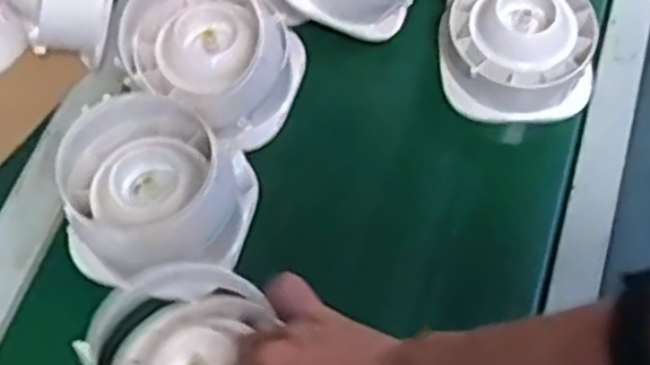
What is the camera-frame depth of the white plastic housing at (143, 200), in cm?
62.6
